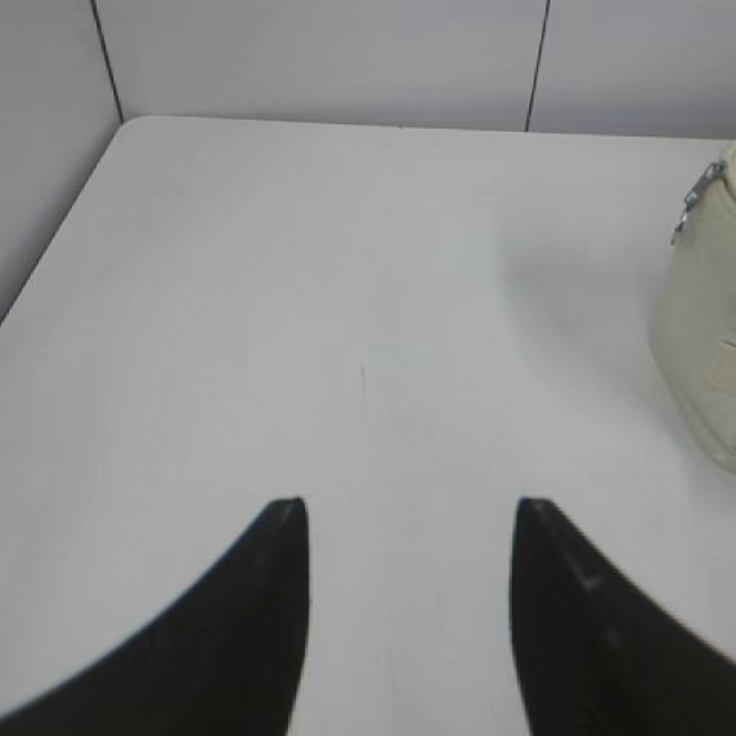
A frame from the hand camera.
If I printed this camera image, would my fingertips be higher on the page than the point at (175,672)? yes
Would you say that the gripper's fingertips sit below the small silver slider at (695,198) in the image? yes
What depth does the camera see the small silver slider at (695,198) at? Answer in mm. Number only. 442
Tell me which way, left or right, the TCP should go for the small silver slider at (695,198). right
